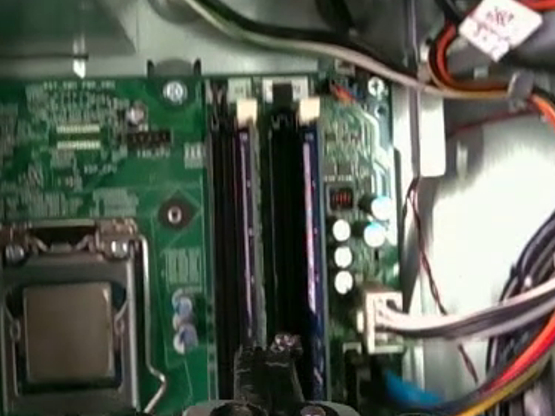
Which way should the camera turn, right or left, for the motherboard at 5,265 to leave the frame before whatever is at the centre of the current view does?
right
Suppose a fan blew on the motherboard at 5,265 from the side that faces the centre of the picture. Which way would it get pushed, left or right?
left
